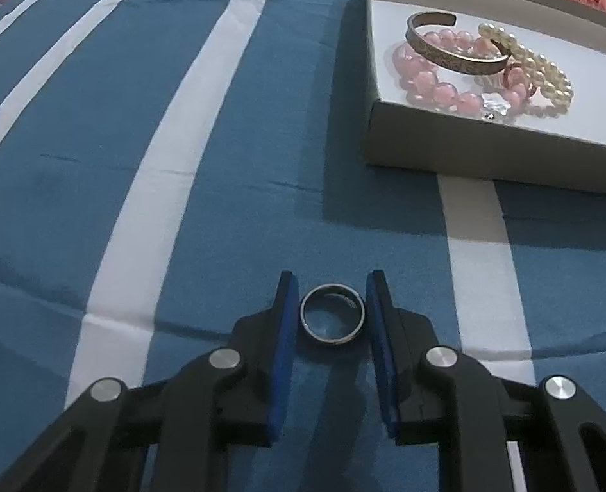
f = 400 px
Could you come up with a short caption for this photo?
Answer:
A robot gripper closes in on a small ring beside a box of jewellery.
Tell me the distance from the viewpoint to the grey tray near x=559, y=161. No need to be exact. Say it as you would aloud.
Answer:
Six inches
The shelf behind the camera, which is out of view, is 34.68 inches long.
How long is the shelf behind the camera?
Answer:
The shelf behind the camera is 34.68 inches long.
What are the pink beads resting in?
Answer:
The pink beads are resting in a shallow box with a white inside.
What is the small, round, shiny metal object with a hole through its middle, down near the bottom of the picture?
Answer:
It looks like a plain metal ring.
